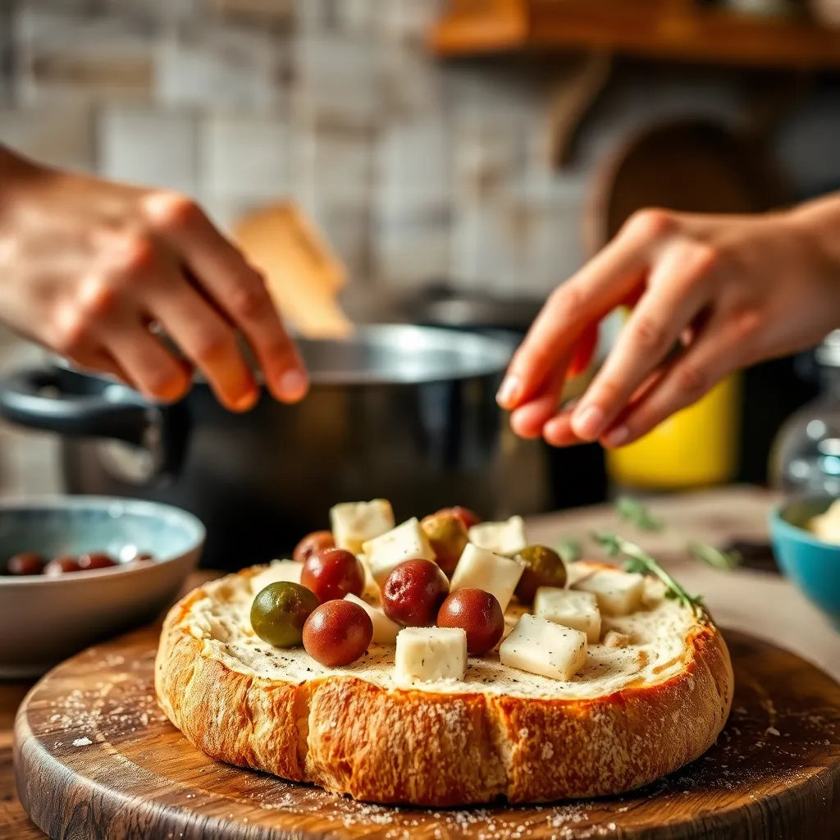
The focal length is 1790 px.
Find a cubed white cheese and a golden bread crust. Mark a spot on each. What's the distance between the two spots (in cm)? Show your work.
Cubed white cheese: at (545, 649), depth ~ 62.2 cm
Golden bread crust: at (445, 730), depth ~ 58.9 cm
Gap across the image ~ 4.2 cm
Depth gap = 62.2 - 58.9 = 3.3 cm
Straight-line distance = sqrt(gap across the image**2 + depth gap**2) = sqrt(4.2**2 + 3.3**2) = 5.3 cm
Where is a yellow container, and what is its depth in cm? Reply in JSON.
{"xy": [686, 446], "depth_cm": 125.8}
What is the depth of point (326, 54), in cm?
124.3
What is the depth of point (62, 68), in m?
1.134
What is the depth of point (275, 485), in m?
0.794
